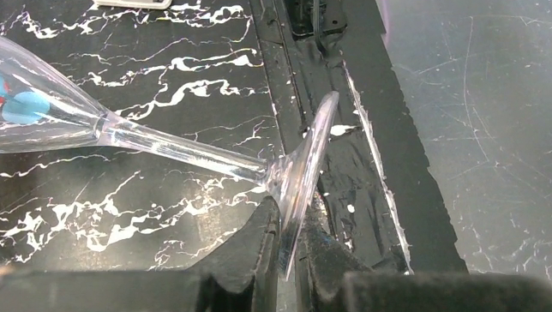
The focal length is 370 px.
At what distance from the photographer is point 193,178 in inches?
15.71

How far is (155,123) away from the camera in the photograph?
426 mm

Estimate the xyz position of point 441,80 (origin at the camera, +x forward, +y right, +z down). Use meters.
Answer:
(0.429, 0.195, -0.089)

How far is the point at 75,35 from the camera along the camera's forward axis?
1.576ft

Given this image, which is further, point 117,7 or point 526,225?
point 117,7

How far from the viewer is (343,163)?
399 mm

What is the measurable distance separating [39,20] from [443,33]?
51.9cm

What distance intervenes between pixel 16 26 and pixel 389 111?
485 mm

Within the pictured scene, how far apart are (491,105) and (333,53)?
193 mm

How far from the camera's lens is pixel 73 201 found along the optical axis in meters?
0.397

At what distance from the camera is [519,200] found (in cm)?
37.2

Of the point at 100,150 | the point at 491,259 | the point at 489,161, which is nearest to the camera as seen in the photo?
the point at 491,259

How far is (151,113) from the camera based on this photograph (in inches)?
16.97

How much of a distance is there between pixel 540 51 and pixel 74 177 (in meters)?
0.565

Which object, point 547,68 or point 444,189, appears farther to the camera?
point 547,68

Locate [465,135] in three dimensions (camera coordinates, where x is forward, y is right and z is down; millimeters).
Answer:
(401, 210, -22)

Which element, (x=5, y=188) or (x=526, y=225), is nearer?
(x=526, y=225)

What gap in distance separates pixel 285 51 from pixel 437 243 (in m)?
0.280

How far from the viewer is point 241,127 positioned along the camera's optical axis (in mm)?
419

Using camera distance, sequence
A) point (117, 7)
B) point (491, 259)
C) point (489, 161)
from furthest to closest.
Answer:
point (117, 7)
point (489, 161)
point (491, 259)

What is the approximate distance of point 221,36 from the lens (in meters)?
0.468

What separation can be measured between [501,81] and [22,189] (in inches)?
21.78

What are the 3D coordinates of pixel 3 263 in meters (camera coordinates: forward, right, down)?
(0.376, -0.273, 0.108)
